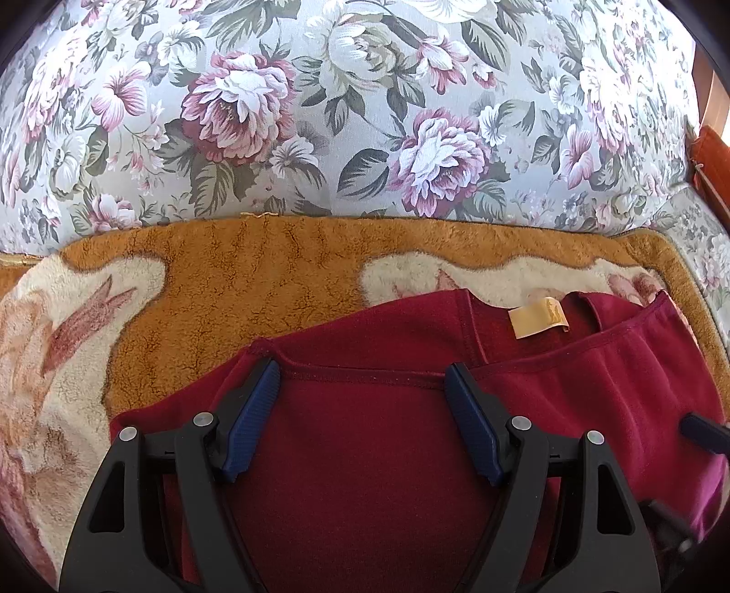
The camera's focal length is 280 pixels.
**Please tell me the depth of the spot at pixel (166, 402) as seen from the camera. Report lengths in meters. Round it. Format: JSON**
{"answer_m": 0.10}

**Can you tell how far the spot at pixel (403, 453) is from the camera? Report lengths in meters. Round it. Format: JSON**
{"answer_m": 0.09}

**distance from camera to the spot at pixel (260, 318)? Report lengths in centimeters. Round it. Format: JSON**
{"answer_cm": 14}

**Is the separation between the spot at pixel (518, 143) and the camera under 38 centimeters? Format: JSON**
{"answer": true}

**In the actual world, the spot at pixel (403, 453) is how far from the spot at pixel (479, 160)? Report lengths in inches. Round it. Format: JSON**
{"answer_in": 8}

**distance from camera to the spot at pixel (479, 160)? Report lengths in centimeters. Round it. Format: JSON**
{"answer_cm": 19}

